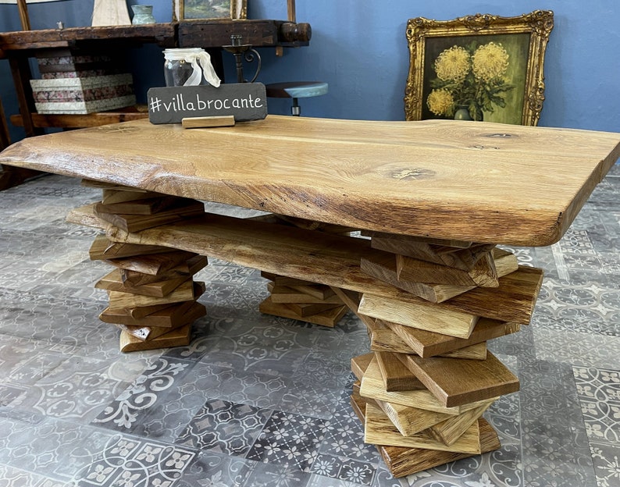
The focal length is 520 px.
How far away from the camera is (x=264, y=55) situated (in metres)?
3.90

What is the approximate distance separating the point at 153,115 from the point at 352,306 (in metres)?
0.92

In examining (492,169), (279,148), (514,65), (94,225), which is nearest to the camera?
(492,169)

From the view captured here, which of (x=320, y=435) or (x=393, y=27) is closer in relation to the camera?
(x=320, y=435)

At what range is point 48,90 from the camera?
3.56 meters

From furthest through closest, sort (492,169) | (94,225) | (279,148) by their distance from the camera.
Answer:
(94,225) → (279,148) → (492,169)

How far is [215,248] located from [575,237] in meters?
1.92

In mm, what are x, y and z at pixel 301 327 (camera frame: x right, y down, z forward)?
(-29, 295, 1824)

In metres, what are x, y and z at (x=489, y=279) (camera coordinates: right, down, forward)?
(0.35, 0.07, 1.02)

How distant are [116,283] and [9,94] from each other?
3.65m

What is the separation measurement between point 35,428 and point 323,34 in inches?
125

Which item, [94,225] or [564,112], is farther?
[564,112]

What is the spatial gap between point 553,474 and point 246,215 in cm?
224

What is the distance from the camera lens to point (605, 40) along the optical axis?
3.22 m

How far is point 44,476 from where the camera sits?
1.21 metres

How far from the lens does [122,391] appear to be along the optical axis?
1.50 m

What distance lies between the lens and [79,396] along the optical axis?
4.87 ft

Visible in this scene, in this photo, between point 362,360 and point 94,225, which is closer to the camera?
point 362,360

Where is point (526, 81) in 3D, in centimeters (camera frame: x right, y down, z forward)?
(141, -105, 337)

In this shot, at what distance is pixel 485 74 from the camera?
346 centimetres

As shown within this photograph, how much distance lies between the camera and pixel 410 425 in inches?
44.8

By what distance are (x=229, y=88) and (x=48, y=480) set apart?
1.20 m

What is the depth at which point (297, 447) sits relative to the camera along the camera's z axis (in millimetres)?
1275
